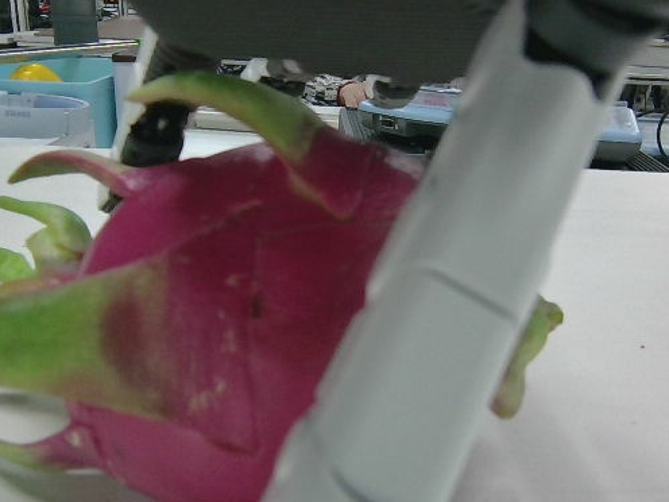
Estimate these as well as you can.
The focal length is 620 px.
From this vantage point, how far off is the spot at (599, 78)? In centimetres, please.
Looks like 6.9 centimetres.

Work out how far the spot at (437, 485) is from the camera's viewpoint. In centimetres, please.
It's about 6.5 centimetres away.

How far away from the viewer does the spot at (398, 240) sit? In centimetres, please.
About 7.0 centimetres.

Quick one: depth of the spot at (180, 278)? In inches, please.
About 4.5 inches from the camera.

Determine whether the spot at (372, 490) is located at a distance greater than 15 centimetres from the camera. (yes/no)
No.

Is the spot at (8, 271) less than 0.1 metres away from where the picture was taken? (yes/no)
No.

